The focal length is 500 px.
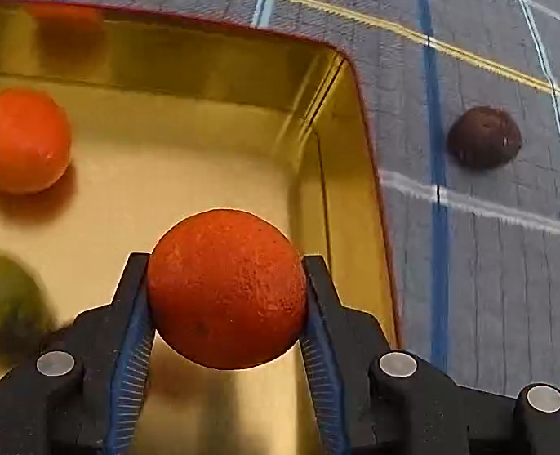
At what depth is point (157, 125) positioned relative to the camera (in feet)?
0.672

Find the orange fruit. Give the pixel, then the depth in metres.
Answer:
[228, 288], 0.100 metres

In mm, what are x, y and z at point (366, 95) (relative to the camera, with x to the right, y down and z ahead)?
(45, -67, 250)

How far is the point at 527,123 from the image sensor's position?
0.920 ft

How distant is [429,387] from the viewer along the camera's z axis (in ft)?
0.259

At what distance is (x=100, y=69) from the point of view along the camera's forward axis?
0.191 m

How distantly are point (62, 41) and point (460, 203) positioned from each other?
19.5 centimetres

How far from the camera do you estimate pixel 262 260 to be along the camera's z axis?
104mm

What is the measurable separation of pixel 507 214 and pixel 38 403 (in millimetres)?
234

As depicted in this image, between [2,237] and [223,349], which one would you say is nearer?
[223,349]

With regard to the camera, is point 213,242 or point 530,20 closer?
point 213,242

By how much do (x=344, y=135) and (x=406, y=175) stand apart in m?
0.061

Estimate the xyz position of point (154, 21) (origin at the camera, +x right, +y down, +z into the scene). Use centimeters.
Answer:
(-4.6, -7.6, 17.1)

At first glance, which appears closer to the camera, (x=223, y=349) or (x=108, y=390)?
(x=108, y=390)

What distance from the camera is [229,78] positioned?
0.201 metres

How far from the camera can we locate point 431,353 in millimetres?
198

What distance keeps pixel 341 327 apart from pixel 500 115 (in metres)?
0.190

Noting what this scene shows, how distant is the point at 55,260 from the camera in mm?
171
